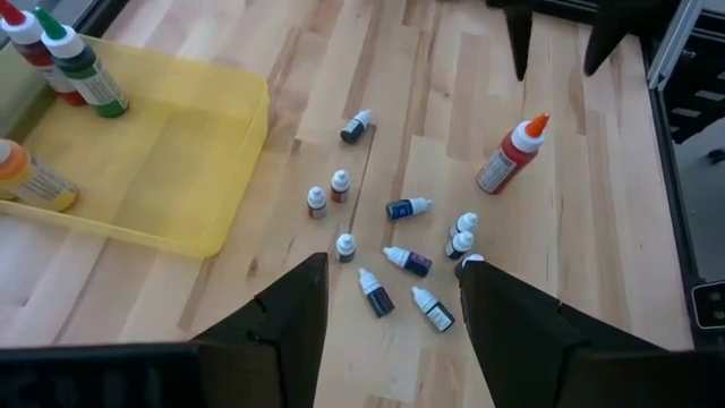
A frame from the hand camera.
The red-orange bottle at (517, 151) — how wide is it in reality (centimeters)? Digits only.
3.3
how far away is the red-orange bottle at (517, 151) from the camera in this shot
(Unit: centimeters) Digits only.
34.6
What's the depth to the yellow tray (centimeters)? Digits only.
38.9
